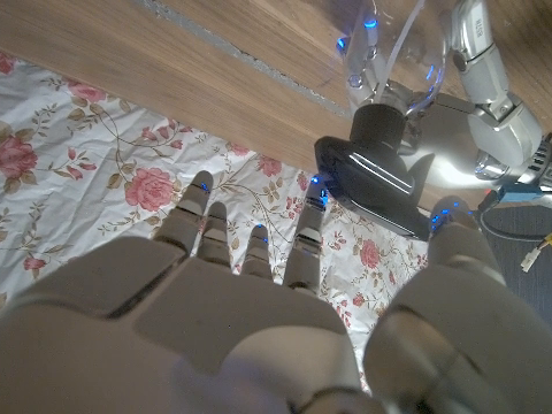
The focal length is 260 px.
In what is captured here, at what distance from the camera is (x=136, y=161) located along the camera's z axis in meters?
0.499

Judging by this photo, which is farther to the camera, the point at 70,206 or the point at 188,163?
the point at 188,163

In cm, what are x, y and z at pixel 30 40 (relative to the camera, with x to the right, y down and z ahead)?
(-33.9, -21.2, 38.7)

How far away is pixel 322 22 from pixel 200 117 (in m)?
0.308

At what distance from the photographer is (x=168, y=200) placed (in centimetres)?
52.1

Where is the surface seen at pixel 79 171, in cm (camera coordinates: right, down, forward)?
(-33.1, -5.4, 46.1)

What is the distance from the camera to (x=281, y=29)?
0.286 m

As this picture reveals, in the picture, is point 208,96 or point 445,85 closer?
point 445,85

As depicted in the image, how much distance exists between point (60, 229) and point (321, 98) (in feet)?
1.506

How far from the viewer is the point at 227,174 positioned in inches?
22.95

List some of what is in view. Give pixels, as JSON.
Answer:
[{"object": "sprayer", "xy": [380, 173]}]

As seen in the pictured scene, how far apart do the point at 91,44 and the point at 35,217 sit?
0.856 feet

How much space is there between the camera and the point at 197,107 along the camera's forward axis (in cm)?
47.5

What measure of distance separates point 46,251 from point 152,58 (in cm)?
32.5

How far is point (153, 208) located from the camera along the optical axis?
0.506 m

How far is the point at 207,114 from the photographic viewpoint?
1.613 ft

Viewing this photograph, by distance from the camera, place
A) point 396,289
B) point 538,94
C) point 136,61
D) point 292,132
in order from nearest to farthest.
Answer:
point 538,94 < point 136,61 < point 292,132 < point 396,289

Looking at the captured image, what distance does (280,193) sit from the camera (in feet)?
2.059
